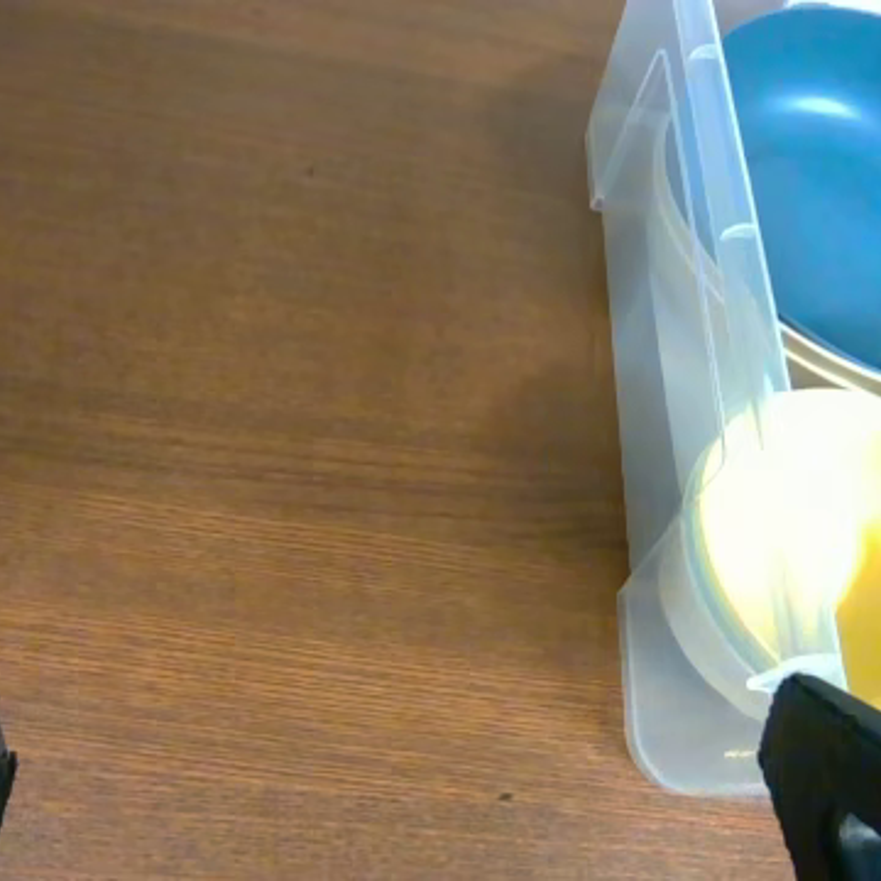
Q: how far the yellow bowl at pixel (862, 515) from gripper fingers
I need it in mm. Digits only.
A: 279
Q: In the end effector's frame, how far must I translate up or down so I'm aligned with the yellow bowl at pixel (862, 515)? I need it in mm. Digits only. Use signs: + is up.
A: -87
